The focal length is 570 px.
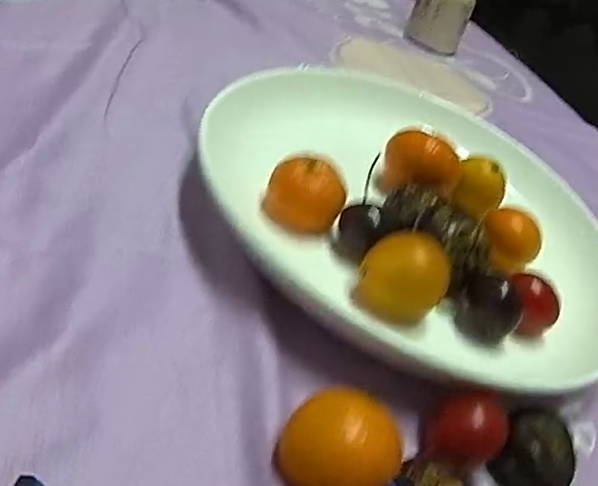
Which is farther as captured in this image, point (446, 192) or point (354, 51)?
point (354, 51)

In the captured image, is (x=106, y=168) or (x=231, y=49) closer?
(x=106, y=168)

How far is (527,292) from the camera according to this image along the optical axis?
26.3cm

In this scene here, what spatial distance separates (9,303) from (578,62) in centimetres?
162.8

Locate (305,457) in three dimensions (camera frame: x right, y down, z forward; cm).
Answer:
(0.3, 6.5, 16.6)

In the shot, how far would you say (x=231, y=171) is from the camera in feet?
0.907

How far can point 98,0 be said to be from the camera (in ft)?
1.592

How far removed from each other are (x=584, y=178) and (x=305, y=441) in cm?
42.2

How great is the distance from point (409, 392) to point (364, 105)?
8.62 inches

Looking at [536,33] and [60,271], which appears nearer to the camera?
[60,271]

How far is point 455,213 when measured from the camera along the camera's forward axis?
27.7 centimetres

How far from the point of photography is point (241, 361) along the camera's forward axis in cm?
21.2

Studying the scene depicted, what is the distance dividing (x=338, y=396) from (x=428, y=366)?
0.140 feet

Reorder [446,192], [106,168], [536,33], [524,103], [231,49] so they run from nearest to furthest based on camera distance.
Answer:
[106,168]
[446,192]
[231,49]
[524,103]
[536,33]

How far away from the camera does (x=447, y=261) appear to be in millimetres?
246

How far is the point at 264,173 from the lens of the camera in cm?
30.4

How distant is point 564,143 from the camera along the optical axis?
52.2 cm

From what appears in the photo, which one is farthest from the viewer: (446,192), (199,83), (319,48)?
(319,48)

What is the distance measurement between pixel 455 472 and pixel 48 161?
0.233 m

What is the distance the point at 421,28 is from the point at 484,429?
53.4cm

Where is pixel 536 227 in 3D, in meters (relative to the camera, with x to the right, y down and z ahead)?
(0.132, -0.012, 0.300)

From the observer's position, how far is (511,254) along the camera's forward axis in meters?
0.293

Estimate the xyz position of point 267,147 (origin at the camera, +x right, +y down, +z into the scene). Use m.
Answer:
(-0.017, -0.054, 0.321)
